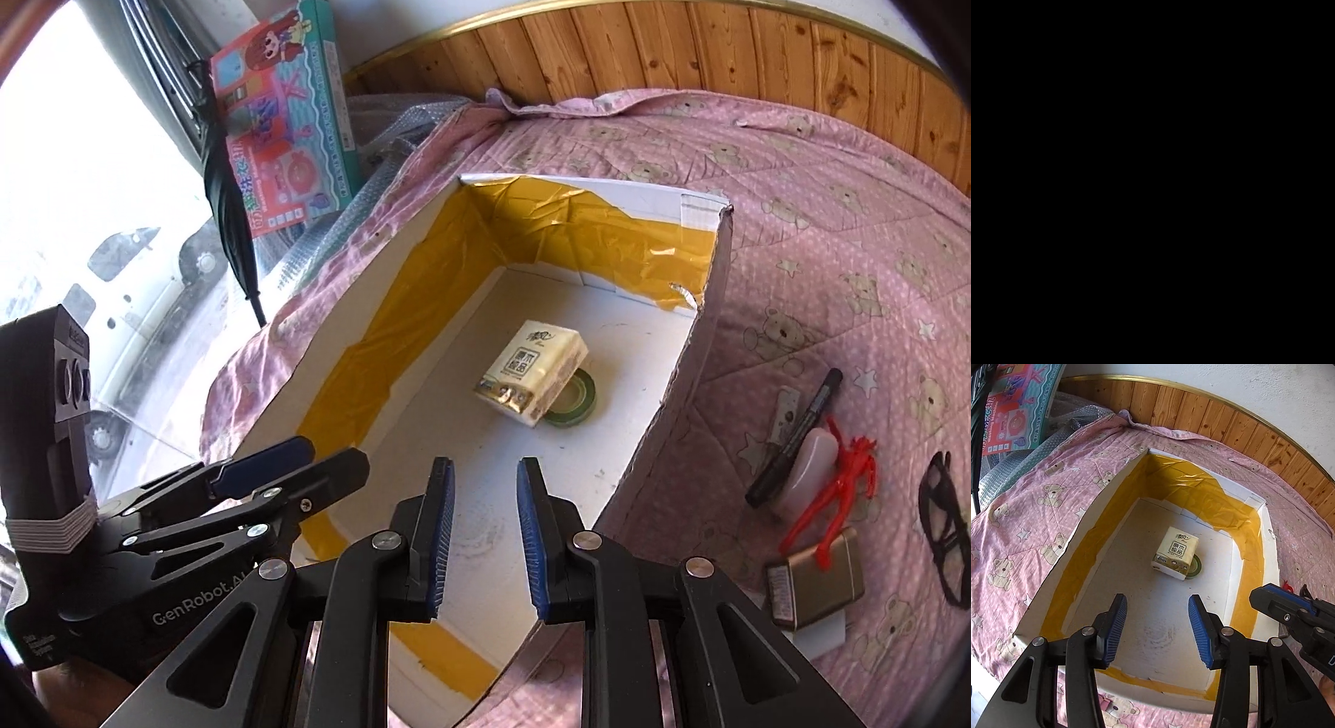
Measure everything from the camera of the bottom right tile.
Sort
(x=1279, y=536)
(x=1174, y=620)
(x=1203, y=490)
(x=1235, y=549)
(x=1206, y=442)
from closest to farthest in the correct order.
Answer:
(x=1174, y=620) < (x=1203, y=490) < (x=1235, y=549) < (x=1279, y=536) < (x=1206, y=442)

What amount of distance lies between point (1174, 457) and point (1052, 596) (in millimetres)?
259

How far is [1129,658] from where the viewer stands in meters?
0.195

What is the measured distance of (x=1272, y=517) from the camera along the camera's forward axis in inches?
17.18

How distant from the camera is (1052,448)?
0.398m

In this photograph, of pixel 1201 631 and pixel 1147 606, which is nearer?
pixel 1201 631

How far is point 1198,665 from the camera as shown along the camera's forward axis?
0.661 feet

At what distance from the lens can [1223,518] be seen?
314 mm

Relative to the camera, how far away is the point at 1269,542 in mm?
202

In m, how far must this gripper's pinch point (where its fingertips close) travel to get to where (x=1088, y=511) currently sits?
0.110

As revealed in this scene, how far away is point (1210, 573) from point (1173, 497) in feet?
0.516

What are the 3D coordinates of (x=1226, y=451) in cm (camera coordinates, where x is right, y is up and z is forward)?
(27.3, 35.6, 53.4)

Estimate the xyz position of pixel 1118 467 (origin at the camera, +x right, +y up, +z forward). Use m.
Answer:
(-0.083, 0.189, 0.374)

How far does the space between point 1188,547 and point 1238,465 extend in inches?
19.36

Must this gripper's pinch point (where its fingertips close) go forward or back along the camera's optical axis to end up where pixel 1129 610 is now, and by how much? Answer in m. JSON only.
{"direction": "forward", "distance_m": 0.103}

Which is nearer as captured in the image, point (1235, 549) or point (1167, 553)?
point (1167, 553)

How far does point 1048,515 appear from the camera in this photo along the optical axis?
0.287m

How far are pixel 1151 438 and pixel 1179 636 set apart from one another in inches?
22.68

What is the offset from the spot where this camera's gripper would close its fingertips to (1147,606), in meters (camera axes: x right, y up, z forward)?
(-0.012, -0.048, 0.110)

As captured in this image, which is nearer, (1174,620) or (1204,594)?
(1174,620)

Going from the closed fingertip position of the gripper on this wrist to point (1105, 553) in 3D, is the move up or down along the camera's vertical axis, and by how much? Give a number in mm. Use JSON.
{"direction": "up", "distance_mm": 29}

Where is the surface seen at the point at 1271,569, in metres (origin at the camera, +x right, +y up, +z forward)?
(0.147, -0.027, 0.176)

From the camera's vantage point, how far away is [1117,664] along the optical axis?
0.186 m

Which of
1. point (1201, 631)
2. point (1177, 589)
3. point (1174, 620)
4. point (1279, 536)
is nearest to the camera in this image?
point (1201, 631)

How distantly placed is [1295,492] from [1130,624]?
78.5 cm

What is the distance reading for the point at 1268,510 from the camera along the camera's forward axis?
0.453 metres

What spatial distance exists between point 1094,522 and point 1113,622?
0.444 ft
